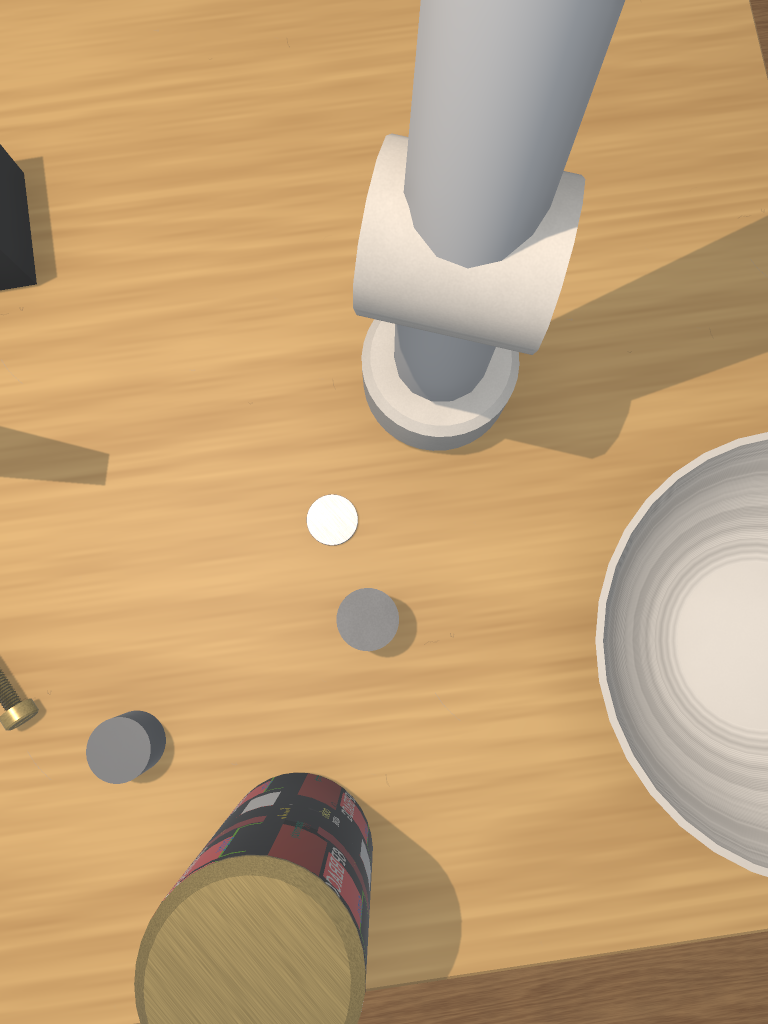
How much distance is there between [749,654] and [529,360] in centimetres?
17.1

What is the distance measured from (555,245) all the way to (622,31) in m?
0.268

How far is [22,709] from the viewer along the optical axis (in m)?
0.320

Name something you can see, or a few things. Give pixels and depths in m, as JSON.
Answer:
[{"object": "coin", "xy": [332, 520], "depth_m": 0.343}, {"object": "cylinder", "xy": [367, 619], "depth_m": 0.310}]

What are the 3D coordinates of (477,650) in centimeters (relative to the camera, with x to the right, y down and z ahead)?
(4.3, 6.4, 33.6)

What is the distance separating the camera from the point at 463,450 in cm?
34.9

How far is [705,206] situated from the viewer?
36.7cm

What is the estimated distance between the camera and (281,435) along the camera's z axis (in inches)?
13.80

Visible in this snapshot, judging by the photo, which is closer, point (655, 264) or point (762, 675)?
point (762, 675)

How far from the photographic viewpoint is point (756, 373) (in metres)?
0.354

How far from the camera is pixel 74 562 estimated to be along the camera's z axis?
0.342 m

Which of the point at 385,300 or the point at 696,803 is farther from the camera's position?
the point at 696,803

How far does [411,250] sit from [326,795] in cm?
21.3

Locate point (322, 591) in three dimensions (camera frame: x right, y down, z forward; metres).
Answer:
(-0.029, 0.037, 0.340)

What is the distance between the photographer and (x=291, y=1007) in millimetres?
202

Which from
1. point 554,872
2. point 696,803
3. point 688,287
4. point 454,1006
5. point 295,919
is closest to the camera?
point 295,919

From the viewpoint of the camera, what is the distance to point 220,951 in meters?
0.204

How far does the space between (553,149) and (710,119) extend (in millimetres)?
271
